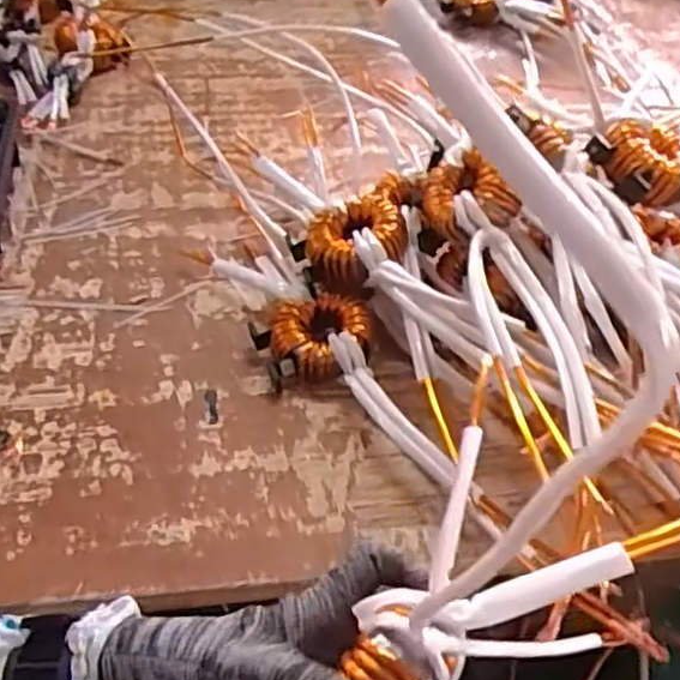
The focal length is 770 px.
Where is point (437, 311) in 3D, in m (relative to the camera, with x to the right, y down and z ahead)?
(0.071, -0.021, 0.571)

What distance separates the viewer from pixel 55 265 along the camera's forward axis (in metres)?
0.677

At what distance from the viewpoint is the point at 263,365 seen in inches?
24.24

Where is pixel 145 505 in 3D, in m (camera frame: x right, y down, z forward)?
(-0.131, 0.111, 0.514)

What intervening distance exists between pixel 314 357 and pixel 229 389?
7.1 centimetres

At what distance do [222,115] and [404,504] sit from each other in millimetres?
549

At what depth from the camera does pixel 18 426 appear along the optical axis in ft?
1.799

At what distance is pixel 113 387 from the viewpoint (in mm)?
582

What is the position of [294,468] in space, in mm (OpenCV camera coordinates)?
(-33, 92, 549)

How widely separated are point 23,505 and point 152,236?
0.990 feet

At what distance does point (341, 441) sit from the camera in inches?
22.47

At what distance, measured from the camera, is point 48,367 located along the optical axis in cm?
58.9

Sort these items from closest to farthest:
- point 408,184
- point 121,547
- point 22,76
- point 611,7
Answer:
point 121,547 < point 408,184 < point 22,76 < point 611,7

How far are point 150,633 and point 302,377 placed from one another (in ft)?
0.919

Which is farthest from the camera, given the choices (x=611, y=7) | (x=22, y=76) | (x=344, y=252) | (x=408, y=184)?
(x=611, y=7)

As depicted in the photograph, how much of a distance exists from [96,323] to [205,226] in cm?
16.2

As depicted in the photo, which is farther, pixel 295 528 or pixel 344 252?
pixel 344 252

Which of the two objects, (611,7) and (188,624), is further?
(611,7)

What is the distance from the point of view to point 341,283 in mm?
629

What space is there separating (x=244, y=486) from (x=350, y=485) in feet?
0.246

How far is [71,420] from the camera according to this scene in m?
0.557

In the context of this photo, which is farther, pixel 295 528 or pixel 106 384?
pixel 106 384

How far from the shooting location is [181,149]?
2.711 ft
